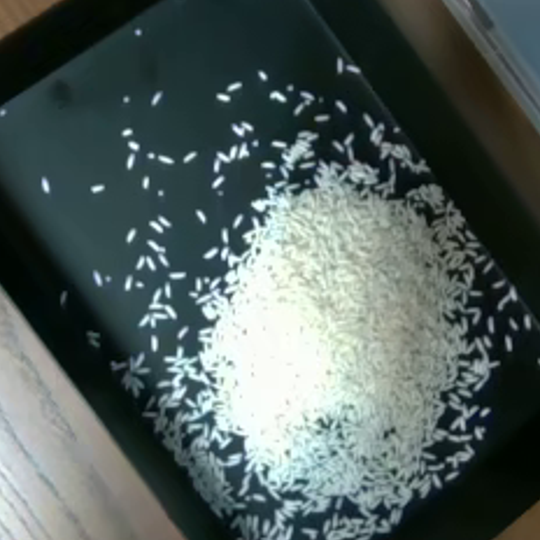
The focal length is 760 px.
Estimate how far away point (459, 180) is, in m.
0.339
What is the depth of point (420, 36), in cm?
34.6
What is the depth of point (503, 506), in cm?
32.6
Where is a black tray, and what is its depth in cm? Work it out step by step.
Position in the image: (126, 45)
Edge pixels: (94, 403), (466, 132)
Size in pixels = sqrt((466 - 94)**2 + (403 - 132)**2) = 460 px
Actual size ~ 19.8 cm
Depth = focal length * actual size / size in pixels = 760 * 19.8 / 460 = 32.7 cm
